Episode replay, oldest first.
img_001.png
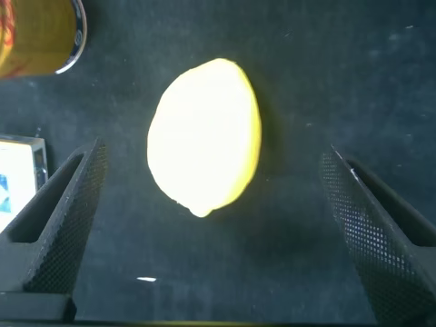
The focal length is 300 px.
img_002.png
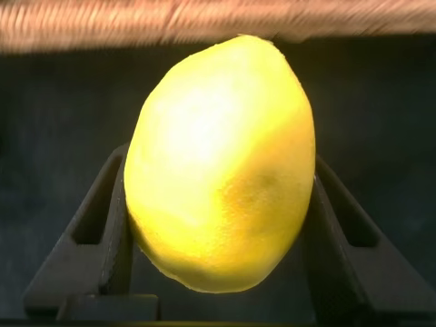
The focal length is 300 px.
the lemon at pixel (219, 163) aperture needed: 2.4 inches.
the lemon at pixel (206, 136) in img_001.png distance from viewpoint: 6.1 inches.
